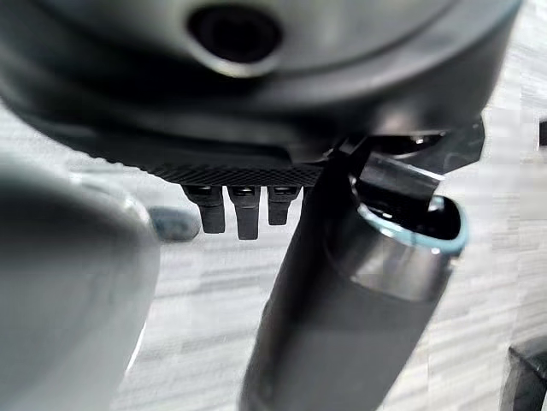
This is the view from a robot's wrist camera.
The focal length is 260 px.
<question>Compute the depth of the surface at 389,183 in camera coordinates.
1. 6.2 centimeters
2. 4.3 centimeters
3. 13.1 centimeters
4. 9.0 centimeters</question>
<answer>1.</answer>
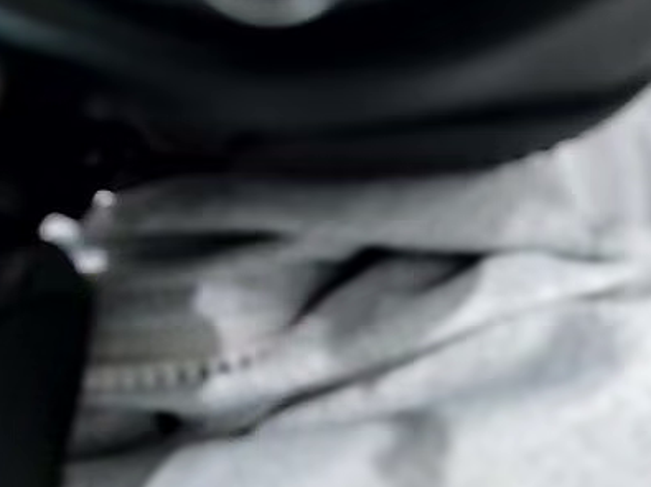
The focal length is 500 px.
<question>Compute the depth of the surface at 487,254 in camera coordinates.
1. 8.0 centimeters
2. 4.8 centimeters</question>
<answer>1.</answer>
